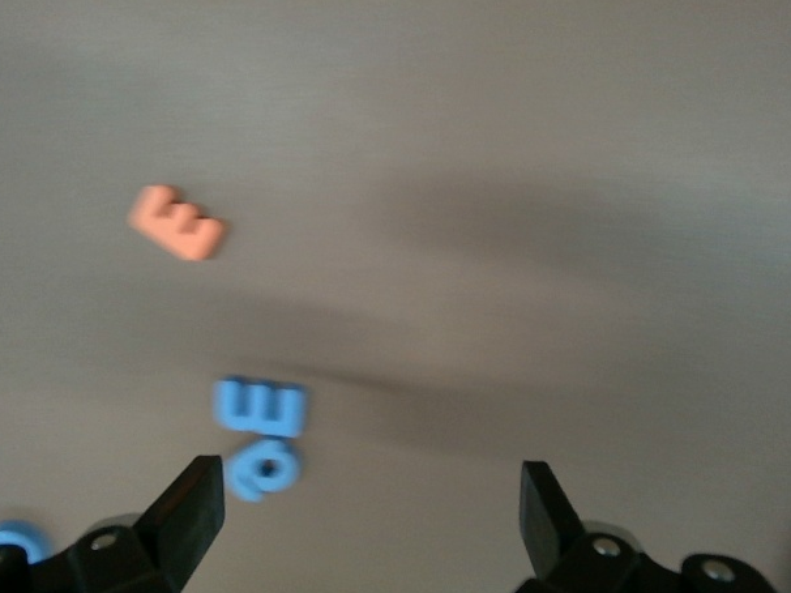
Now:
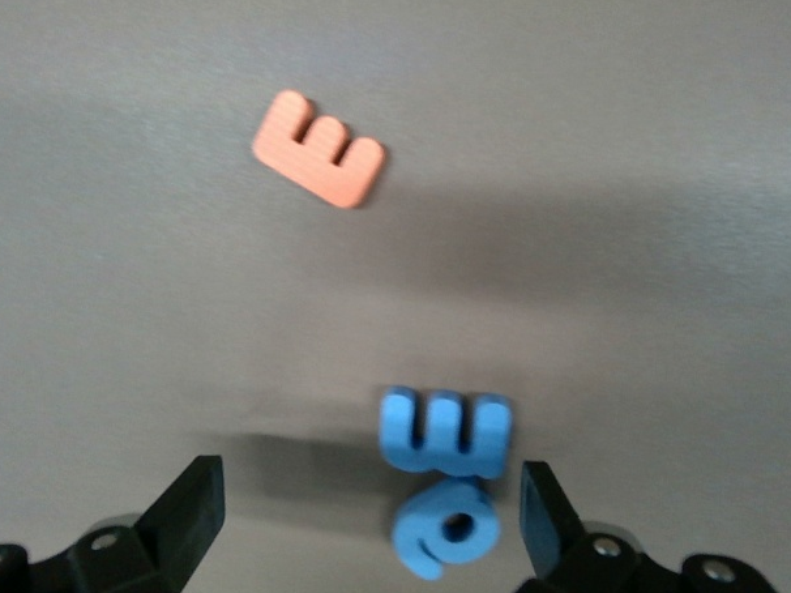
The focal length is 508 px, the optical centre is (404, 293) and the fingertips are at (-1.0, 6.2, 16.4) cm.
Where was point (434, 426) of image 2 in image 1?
[252, 402]
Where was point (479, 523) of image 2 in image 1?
[285, 466]
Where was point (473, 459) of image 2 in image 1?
[278, 424]
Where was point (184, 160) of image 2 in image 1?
[78, 225]
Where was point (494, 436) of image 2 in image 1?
[294, 410]
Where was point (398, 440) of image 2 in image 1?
[226, 411]
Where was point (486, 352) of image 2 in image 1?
[290, 356]
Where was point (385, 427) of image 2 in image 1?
[217, 402]
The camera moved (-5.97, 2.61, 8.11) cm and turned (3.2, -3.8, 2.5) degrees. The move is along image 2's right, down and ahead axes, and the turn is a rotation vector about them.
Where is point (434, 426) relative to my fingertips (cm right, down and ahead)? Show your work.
Same point in image 1: (252, 402)
Lens distortion: small
Without the rotation = (252, 402) rotated by (-3.2, 3.8, -2.5) degrees = (292, 436)
Parallax in x = 292 − 434 = -142 px
Pixels from centre = 292 − 404 = -112 px
Depth = (focal length × move right − pixels from centre × move ahead) / parallax = (508 × (-5.97) − (-112) × 8.11) / (-142) = (-3032.76 − (-908.32)) / (-142) = -2124.44 / (-142) = 15.0 cm
Right of the camera = (x − centre x) × depth / focal length = (434 − 404) × 15.0 / 508 = 0.9 cm
Down from the camera = (y − centre y) × depth / focal length = (426 − 293) × 15.0 / 508 = 3.9 cm
From the fingertips = (right, down, depth) − fingertips = (0.9, 3.9, 15.0) − (-1.0, 6.2, 16.4) = (1.9, -2.3, -1.4) cm
Is that point where the fingertips would close? no
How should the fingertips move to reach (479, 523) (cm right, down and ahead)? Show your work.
Same point in image 1: (285, 466)
Lens distortion: small
Without the rotation = (285, 466) rotated by (-3.2, 3.8, -2.5) degrees = (326, 500)
Parallax in x = 326 − 479 = -153 px
Pixels from centre = 326 − 404 = -78 px
Depth = (focal length × move right − pixels from centre × move ahead) / parallax = (508 × (-5.97) − (-78) × 8.11) / (-153) = (-3032.76 − (-632.58)) / (-153) = -2400.18 / (-153) = 15.7 cm
Right of the camera = (x − centre x) × depth / focal length = (479 − 404) × 15.7 / 508 = 2.3 cm
Down from the camera = (y − centre y) × depth / focal length = (523 − 293) × 15.7 / 508 = 7.1 cm
From the fingertips = (right, down, depth) − fingertips = (2.3, 7.1, 15.7) − (-1.0, 6.2, 16.4) = (3.3, 0.9, -0.7) cm
Is that point where the fingertips would close? maybe
